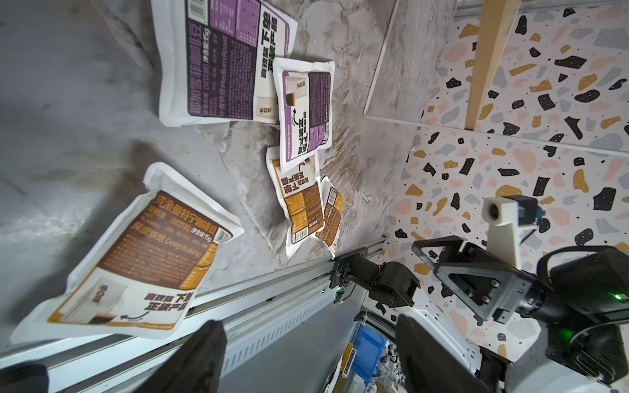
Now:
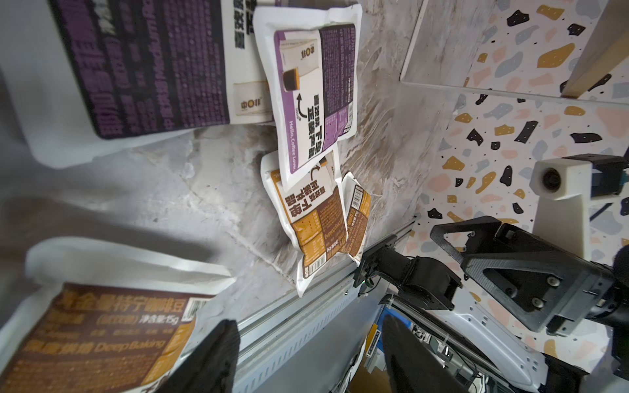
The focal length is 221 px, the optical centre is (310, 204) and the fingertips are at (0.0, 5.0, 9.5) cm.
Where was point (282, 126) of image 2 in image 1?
[283, 127]
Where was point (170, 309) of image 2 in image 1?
[208, 230]
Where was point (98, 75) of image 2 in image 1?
[197, 81]
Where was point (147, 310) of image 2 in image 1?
[196, 225]
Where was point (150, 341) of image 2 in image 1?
[193, 249]
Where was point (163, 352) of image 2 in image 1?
[198, 264]
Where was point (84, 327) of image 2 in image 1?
[164, 222]
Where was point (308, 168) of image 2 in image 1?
[297, 162]
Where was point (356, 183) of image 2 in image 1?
[331, 185]
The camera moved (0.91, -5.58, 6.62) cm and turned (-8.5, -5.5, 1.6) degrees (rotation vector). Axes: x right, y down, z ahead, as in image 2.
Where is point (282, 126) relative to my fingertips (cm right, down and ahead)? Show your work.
In image 1: (283, 127)
Lens distortion: small, but non-square pixels can throw off triangulation
Depth by eye ≈ 14.1 cm
Right of the camera ≈ -1.8 cm
Down from the camera ≈ -4.7 cm
Offset = (right, down, depth) - fingertips = (-1.8, -4.7, 14.1) - (0.0, 5.0, 9.5) = (-1.8, -9.7, 4.6) cm
Between the fingers? no
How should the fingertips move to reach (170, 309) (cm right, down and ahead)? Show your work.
In image 1: (208, 230)
Lens distortion: small
Without the rotation = (208, 230) rotated by (8.5, 5.5, -1.6) degrees = (234, 199)
Disparity in y = 199 - 309 = -110 px
Pixels from centre = 199 - 204 = -5 px
Depth = (focal length * move down - pixels from centre * move ahead) / disparity = (221 * (-5.58) - (-5) * 6.62) / (-110) = (-1233.18 - (-33.1)) / (-110) = -1200.08 / (-110) = 10.9 cm
Right of the camera ≈ -6.9 cm
Down from the camera ≈ 4.9 cm
Offset = (right, down, depth) - fingertips = (-6.9, 4.9, 10.9) - (0.0, 5.0, 9.5) = (-6.9, -0.1, 1.4) cm
Between the fingers? no
